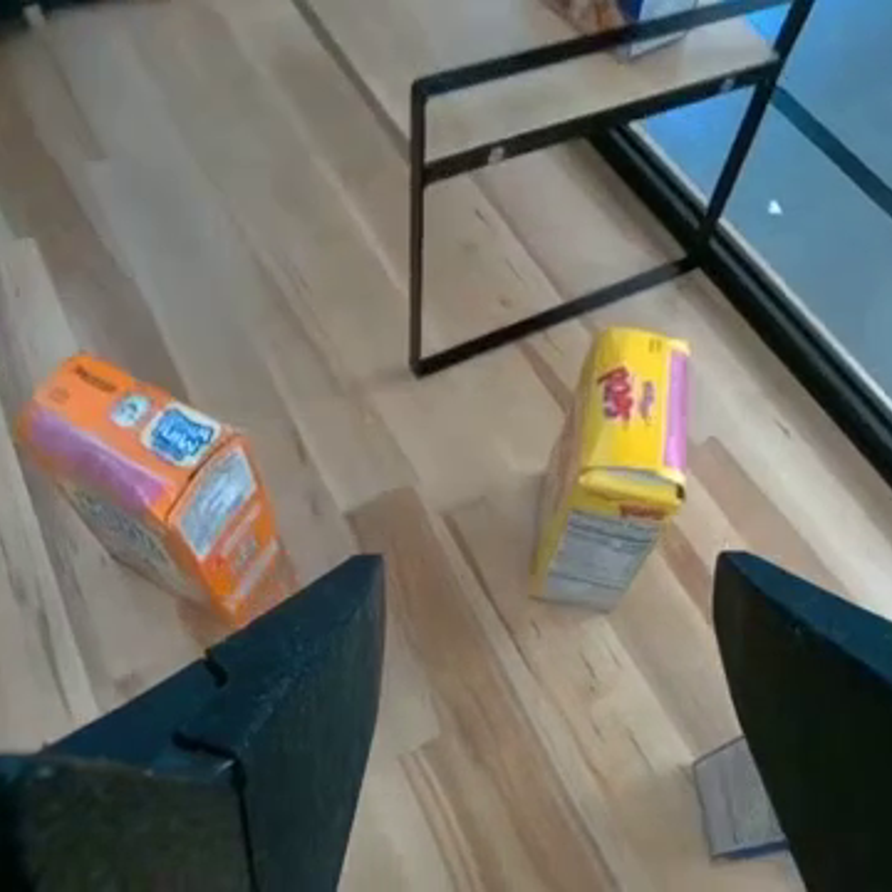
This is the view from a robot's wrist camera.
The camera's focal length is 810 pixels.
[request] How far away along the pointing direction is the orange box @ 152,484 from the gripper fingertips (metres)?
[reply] about 0.152 metres
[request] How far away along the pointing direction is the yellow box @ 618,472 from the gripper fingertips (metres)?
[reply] about 0.171 metres
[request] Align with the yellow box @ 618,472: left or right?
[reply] right
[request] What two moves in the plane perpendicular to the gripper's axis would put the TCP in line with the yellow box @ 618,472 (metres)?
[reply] 0.037 metres to the right, then 0.054 metres down
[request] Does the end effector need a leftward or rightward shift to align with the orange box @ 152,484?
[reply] left
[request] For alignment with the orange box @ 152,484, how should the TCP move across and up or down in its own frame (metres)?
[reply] 0.123 metres to the left, then 0.051 metres down
